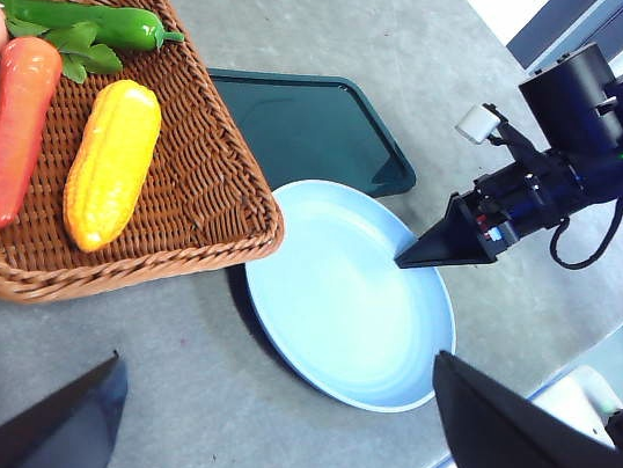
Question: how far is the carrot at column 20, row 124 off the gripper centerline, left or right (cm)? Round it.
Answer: The off-center distance of the carrot at column 20, row 124 from the gripper centerline is 16 centimetres to the left.

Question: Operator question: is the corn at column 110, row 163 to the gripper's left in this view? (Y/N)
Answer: Y

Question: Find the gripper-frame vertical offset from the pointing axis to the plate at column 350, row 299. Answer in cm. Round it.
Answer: In the end effector's frame, the vertical correction needed to align with the plate at column 350, row 299 is 13 centimetres down.

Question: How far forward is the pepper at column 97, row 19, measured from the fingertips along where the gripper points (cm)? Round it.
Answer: The fingertips would come level with the pepper at column 97, row 19 after a forward move of 33 centimetres.

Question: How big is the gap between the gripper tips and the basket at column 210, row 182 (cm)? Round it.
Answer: From the fingertips, the distance to the basket at column 210, row 182 comes to 28 centimetres.

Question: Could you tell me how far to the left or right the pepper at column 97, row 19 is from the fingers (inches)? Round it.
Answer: The horizontal offset in the image from the tool tip to the pepper at column 97, row 19 is 5 inches to the left.

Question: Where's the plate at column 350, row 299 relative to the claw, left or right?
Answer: To line up with the plate at column 350, row 299, the gripper must shift right.

